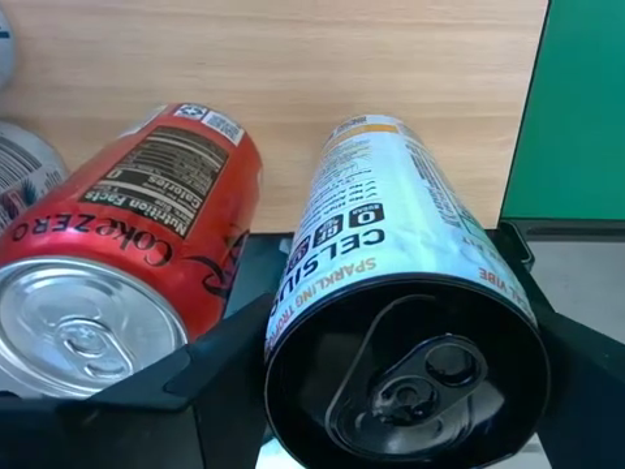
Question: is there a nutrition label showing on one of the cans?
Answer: yes, a nutrition facts label is showing.

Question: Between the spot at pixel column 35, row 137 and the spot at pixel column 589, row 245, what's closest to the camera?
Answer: The spot at pixel column 35, row 137.

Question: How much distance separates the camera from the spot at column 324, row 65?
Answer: 19.4 cm.

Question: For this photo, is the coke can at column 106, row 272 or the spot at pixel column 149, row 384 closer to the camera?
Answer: The spot at pixel column 149, row 384.

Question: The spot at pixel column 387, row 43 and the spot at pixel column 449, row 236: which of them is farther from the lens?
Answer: The spot at pixel column 387, row 43.

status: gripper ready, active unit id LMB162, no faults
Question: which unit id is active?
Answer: LMB162

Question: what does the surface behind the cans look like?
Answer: light wood grain

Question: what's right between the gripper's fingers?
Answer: a celsius can

